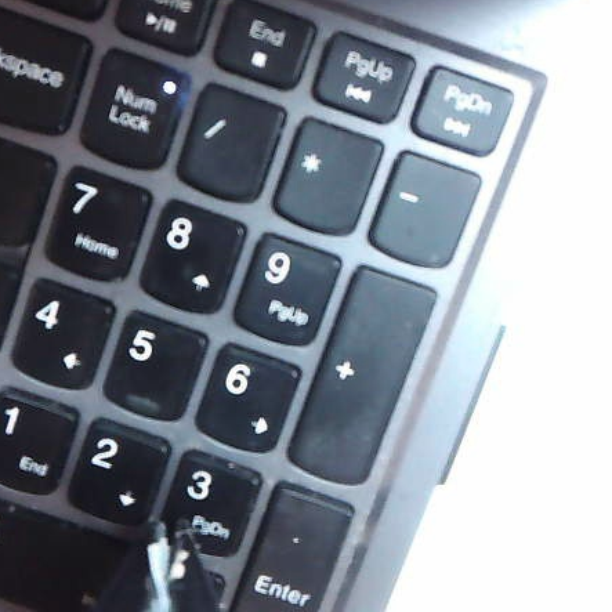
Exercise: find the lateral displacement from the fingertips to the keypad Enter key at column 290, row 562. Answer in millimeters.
20 mm to the right
